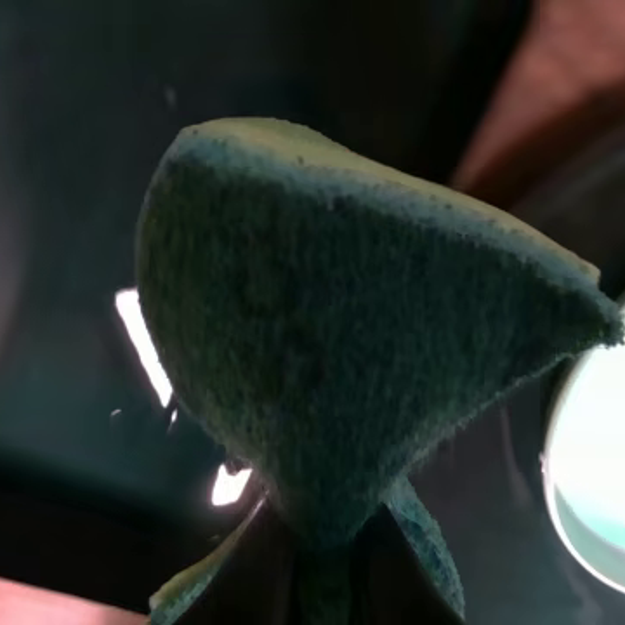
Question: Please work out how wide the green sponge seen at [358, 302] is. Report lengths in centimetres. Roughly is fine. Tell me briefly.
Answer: To grasp the green sponge seen at [358, 302], the gripper must open about 5 cm.

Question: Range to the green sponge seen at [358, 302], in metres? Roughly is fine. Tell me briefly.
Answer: The camera sees the green sponge seen at [358, 302] at a depth of 0.07 m.

